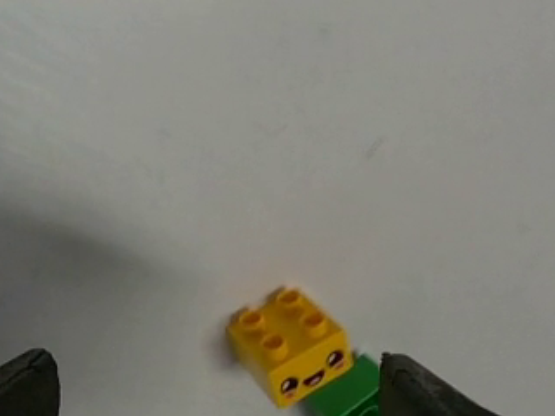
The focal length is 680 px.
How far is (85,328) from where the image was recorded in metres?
0.21

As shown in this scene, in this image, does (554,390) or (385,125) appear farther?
(554,390)

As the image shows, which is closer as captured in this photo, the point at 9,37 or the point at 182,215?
the point at 9,37

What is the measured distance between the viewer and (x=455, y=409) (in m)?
0.10

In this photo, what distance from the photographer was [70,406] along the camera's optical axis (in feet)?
0.73

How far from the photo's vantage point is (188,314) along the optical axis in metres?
0.23

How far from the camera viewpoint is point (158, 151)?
20.5cm

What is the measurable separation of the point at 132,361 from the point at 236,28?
0.11 meters

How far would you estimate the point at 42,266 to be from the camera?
19.9cm

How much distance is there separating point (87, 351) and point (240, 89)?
0.320 ft

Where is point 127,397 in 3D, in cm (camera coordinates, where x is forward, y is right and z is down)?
(23.5, -5.4, 6.8)

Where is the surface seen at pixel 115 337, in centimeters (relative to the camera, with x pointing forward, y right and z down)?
(22.2, -5.4, 4.3)

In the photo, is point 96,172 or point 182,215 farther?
point 182,215

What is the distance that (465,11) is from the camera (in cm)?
24.5

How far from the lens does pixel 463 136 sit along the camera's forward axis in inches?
10.59

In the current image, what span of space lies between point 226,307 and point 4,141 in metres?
0.10

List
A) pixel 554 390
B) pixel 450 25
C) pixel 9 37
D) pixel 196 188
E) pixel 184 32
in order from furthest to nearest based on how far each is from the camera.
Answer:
1. pixel 554 390
2. pixel 450 25
3. pixel 196 188
4. pixel 184 32
5. pixel 9 37

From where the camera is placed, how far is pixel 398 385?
130 mm

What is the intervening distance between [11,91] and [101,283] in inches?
2.59

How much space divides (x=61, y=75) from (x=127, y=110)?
0.068 feet

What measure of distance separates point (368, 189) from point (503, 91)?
6.7 cm

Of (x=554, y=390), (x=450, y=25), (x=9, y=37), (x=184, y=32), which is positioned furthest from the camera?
(x=554, y=390)

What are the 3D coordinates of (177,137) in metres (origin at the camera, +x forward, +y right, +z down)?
(0.206, -0.030, -0.021)
